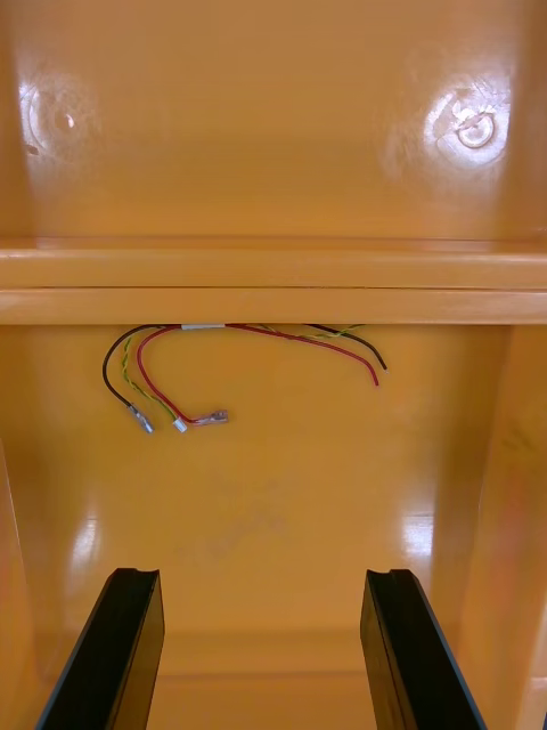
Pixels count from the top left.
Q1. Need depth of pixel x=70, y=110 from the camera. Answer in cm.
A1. 22.0

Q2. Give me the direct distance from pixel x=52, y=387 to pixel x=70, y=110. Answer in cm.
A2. 14.7

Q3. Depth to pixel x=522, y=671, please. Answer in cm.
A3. 26.1

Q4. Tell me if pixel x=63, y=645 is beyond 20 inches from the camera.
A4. nope

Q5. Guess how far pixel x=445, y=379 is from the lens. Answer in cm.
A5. 27.1

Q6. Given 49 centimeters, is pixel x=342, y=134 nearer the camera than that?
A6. yep

